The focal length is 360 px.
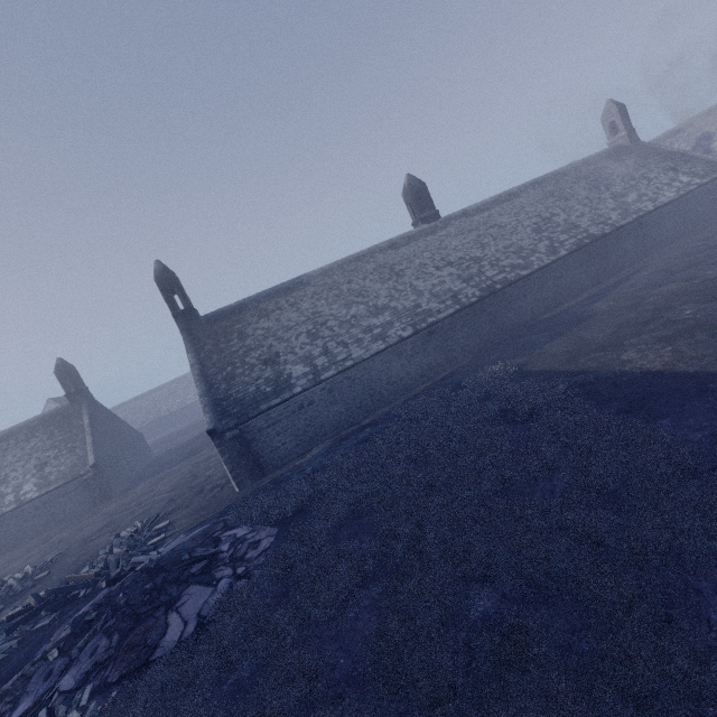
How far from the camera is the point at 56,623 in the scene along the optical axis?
12242mm

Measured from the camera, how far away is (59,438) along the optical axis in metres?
31.1

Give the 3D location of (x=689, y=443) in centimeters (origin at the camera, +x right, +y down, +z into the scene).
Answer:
(626, 160, 678)

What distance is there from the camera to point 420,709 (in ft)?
14.8

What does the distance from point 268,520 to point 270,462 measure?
17.8ft

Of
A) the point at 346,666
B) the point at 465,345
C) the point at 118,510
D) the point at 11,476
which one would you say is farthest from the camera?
the point at 11,476

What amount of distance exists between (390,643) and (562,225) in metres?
28.1

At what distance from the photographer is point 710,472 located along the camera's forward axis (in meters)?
6.09

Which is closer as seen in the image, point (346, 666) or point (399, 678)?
point (399, 678)

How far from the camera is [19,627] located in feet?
40.2

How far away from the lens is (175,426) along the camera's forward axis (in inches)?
2857

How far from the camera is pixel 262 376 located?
740 inches

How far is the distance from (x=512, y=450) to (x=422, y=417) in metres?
5.27

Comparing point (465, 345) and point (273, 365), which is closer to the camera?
point (273, 365)

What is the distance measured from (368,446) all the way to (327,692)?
850 centimetres

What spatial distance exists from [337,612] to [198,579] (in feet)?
17.2

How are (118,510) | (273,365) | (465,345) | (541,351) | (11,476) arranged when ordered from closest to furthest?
(541,351) → (273,365) → (465,345) → (118,510) → (11,476)

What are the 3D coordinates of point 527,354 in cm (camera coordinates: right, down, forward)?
(802, -19, 1705)

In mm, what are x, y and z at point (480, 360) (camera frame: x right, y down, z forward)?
(6686, 92, 19719)

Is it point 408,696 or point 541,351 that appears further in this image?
point 541,351

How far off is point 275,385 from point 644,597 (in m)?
15.9

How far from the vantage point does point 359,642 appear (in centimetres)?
627

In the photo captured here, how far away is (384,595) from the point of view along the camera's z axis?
264 inches
